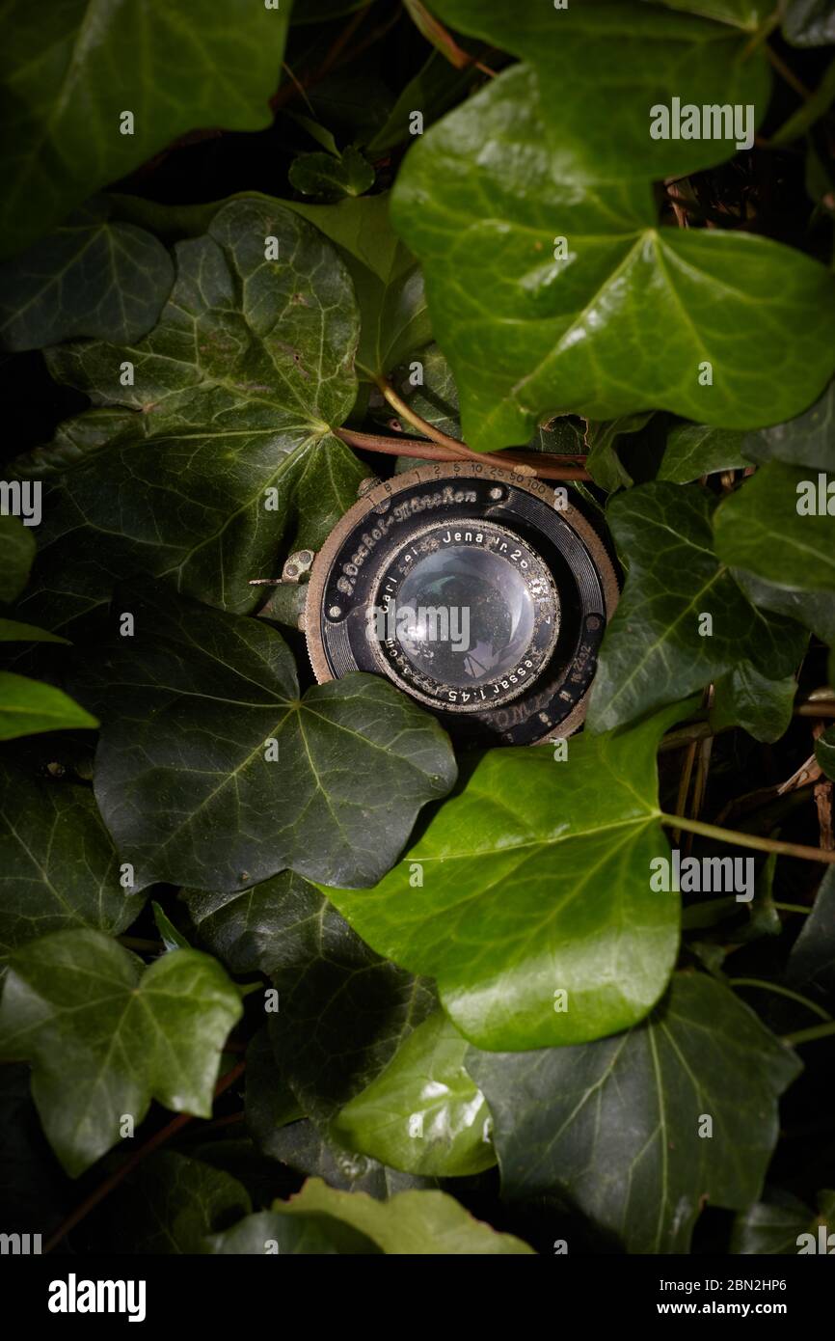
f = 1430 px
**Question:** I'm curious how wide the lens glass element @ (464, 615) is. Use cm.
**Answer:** 2.4 centimetres

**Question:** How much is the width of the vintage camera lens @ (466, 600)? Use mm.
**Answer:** 50 millimetres wide.

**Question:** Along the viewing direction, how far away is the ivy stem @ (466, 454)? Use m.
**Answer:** The camera is 0.246 metres from the ivy stem @ (466, 454).

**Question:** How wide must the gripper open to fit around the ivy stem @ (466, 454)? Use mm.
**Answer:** 3 millimetres wide.

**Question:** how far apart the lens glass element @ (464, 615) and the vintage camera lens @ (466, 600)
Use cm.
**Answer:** Just about 0.3 centimetres.

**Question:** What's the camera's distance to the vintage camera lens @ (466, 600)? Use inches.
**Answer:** Around 9.5 inches.

